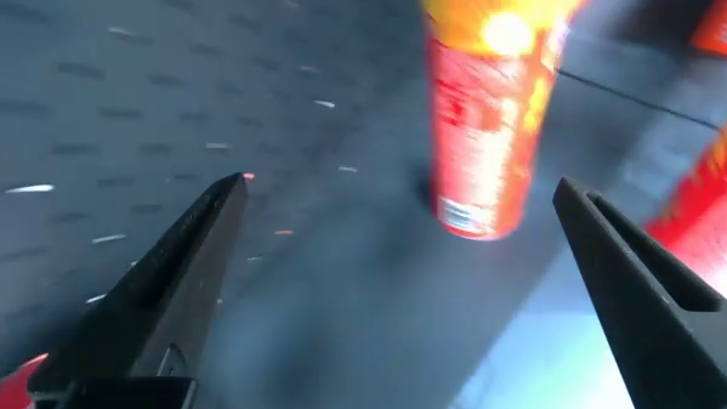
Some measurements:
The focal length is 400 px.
Q1. What distance separates pixel (501, 143) from the camera?
A1. 21.7 cm

Q2. Find the distance between pixel (380, 228) and the camera.
A2. 31.2 cm

Q3. Please tell me the depth of pixel (473, 392) as seen from the camera.
A3. 23.7 cm

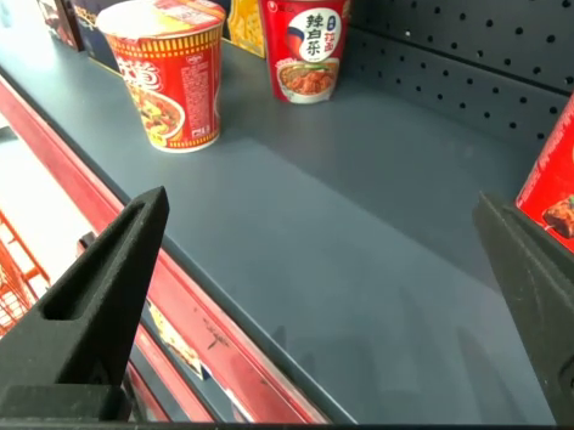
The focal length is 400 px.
Q4. What distance separates pixel (240, 320) from the camera?
A4. 24.7 cm

Q5. Find the distance between pixel (291, 238) and the camera.
A5. 29.3 cm

Q6. Please tell me the depth of pixel (313, 23) as seen from the camera.
A6. 37.3 cm

